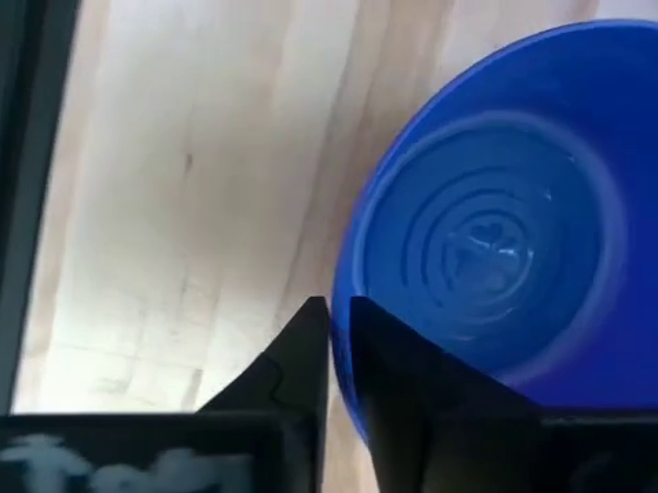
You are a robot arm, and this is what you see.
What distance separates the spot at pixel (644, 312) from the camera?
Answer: 13.3 cm
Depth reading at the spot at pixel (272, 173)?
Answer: 12.9 cm
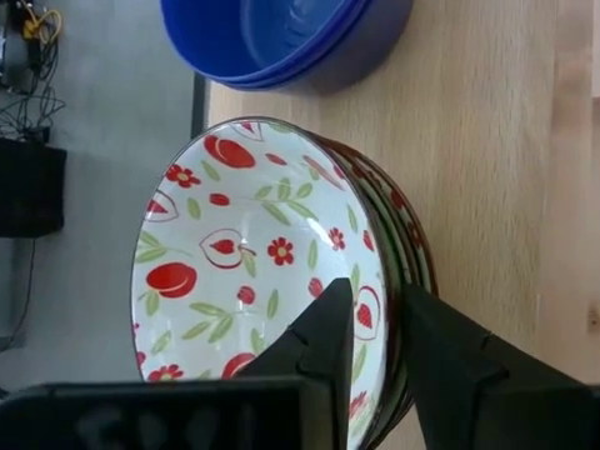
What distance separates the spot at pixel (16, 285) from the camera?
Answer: 274.0 cm
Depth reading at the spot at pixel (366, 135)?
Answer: 24.7 cm
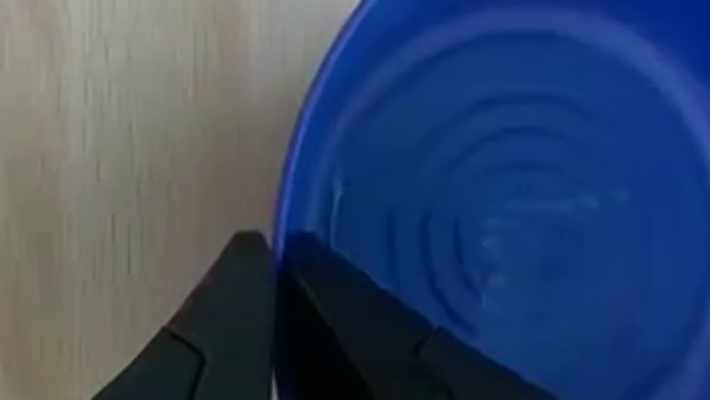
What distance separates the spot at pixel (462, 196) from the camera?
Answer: 14.9 cm
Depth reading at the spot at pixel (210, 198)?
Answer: 13.9 cm
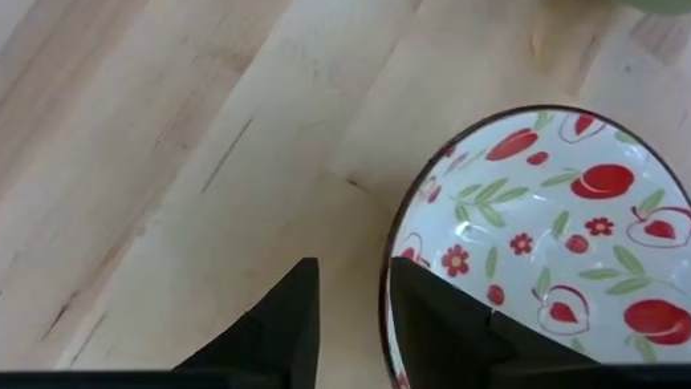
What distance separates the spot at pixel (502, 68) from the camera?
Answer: 20.2 cm
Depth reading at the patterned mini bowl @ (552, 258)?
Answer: 18.1 cm
